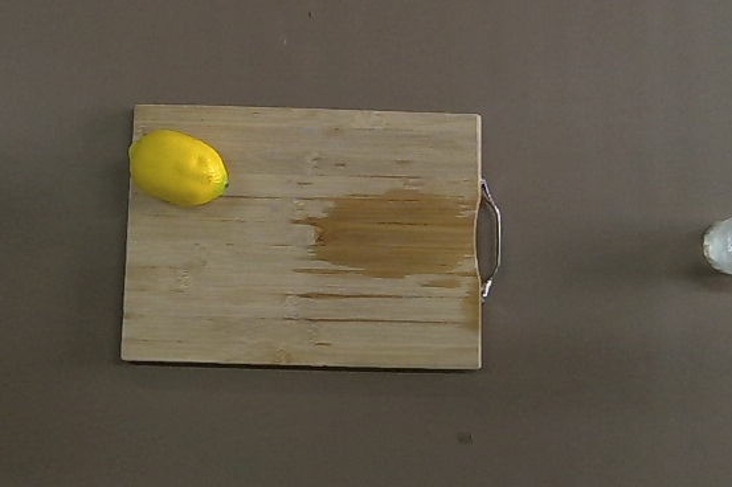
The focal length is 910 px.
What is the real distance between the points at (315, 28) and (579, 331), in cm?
38.8
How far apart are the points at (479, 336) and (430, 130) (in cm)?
20.1
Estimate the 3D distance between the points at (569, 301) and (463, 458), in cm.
17.9
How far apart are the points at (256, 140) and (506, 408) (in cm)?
34.6
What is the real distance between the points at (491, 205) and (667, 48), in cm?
23.9
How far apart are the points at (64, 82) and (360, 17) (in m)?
0.30
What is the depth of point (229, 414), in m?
0.85
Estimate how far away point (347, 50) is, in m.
0.90
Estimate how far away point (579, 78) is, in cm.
89.8
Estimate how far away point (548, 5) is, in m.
0.91
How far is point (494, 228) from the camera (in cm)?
86.9
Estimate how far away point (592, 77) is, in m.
0.90
